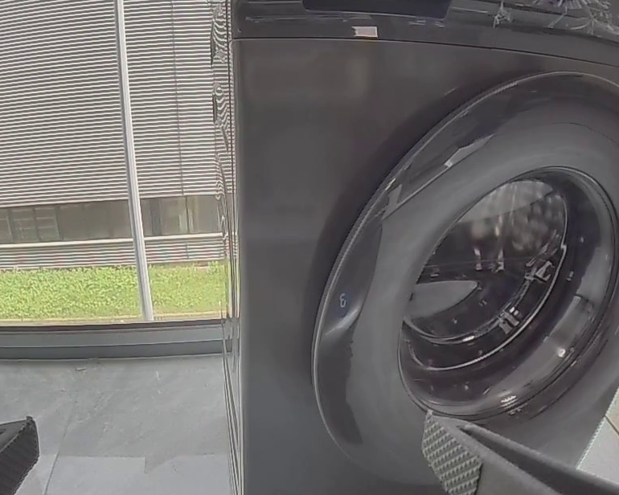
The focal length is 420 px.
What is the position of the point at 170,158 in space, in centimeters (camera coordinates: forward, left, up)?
(93.2, 32.4, 20.9)

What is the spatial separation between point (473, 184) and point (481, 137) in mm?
43

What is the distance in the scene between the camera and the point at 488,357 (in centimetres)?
57.1

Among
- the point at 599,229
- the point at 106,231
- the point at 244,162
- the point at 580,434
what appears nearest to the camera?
the point at 244,162

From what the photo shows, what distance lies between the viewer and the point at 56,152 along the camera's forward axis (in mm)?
852

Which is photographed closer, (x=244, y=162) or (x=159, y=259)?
(x=244, y=162)

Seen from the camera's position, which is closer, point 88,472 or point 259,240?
point 259,240

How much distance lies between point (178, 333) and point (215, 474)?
431 mm

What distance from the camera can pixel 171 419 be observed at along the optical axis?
2.789ft

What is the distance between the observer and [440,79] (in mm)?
325

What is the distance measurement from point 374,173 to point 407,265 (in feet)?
0.275

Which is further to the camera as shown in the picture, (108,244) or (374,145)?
(108,244)

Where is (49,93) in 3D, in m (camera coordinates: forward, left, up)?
(0.797, 0.585, 0.353)

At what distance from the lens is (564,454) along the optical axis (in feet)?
2.085

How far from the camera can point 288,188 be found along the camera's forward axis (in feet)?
1.083

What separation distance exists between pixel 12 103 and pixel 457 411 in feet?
3.466

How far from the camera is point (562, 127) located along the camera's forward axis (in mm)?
381

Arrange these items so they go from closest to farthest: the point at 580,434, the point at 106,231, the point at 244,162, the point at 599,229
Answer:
the point at 244,162 → the point at 599,229 → the point at 580,434 → the point at 106,231

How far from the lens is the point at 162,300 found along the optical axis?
106.8cm

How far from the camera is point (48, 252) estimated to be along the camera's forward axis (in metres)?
0.938

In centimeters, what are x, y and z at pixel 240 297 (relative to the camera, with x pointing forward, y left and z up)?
(36.3, 5.9, -4.4)

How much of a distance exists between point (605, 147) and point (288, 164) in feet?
1.153

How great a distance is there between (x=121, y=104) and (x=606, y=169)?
0.901 m
